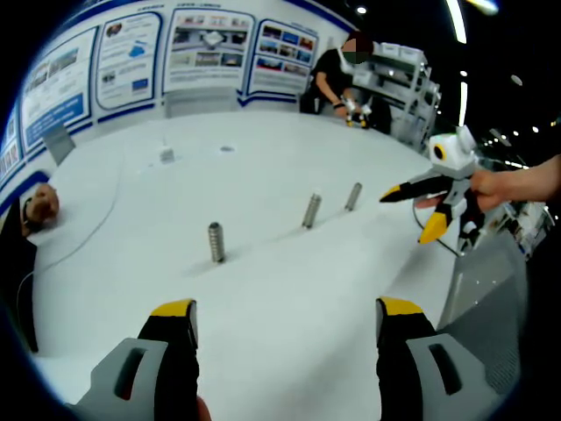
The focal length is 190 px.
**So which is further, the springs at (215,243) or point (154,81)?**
point (154,81)

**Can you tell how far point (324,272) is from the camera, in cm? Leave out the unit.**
22.5

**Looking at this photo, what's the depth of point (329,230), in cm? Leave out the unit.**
29.0

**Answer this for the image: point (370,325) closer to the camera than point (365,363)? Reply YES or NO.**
NO

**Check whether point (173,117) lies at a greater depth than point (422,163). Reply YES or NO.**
NO

